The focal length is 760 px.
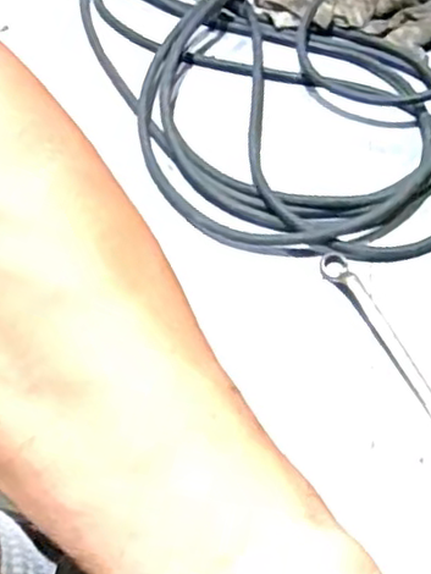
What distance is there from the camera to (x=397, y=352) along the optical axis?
557mm

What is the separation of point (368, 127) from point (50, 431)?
519 mm

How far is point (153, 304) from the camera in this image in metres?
0.263

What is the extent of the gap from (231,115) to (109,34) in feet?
0.555

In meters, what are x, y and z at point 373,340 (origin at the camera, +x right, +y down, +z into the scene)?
(0.118, 0.039, 0.568)

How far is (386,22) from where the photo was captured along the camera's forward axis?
0.757m

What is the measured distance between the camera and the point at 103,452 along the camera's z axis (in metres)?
0.254

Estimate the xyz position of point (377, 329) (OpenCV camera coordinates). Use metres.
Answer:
(0.122, 0.031, 0.569)

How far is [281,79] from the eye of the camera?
2.419 ft

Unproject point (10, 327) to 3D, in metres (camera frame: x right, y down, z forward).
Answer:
(-0.063, 0.012, 0.254)

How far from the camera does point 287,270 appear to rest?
0.617m

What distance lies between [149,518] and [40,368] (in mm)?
57

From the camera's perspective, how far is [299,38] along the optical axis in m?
0.764

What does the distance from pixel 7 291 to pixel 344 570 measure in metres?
0.136

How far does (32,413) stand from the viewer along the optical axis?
0.256 meters

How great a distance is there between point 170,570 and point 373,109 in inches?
20.99

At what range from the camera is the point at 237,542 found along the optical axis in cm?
24.6
